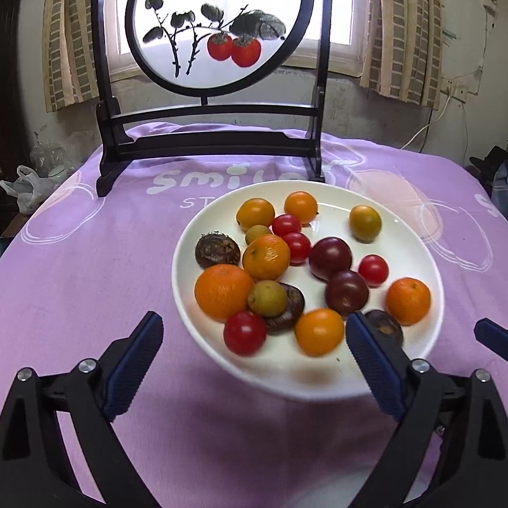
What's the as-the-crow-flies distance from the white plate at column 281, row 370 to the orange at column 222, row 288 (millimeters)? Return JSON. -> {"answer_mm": 74}
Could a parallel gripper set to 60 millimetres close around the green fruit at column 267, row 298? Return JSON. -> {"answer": true}
